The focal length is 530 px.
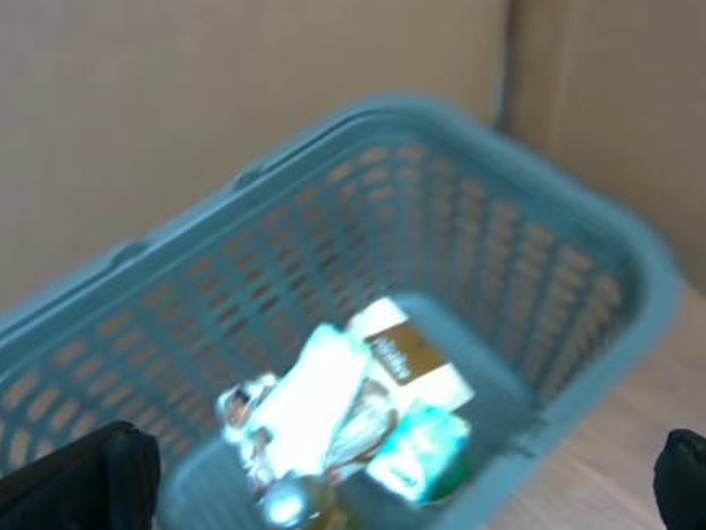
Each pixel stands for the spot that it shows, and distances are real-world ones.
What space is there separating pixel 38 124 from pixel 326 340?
303 millimetres

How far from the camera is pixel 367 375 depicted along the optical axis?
52.3 centimetres

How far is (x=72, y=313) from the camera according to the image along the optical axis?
0.383m

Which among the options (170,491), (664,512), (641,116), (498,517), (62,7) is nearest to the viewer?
(664,512)

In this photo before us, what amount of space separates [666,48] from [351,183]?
35.0cm

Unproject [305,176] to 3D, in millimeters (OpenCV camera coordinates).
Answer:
(-38, -73, 445)

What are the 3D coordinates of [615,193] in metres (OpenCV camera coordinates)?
(0.349, -0.095, 0.674)

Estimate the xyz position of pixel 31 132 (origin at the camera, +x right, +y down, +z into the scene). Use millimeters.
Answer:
(-252, -104, 440)

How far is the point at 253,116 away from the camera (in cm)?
55.3

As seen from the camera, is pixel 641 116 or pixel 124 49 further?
pixel 641 116

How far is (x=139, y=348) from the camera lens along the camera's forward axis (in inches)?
17.31

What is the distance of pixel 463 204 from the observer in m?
0.463

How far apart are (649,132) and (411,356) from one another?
0.373m

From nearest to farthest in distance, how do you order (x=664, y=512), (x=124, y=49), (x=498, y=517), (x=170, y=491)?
(x=664, y=512) → (x=124, y=49) → (x=498, y=517) → (x=170, y=491)

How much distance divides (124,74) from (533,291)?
388mm

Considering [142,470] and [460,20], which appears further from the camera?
[460,20]

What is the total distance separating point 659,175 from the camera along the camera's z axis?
59.8 centimetres

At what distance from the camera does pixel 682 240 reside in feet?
2.031

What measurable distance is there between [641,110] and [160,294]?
1.758ft

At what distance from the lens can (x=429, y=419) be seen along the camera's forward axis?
1.380 feet

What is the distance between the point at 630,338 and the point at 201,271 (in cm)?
31.3

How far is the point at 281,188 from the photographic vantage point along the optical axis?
1.429 feet

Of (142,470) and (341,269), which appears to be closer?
(142,470)
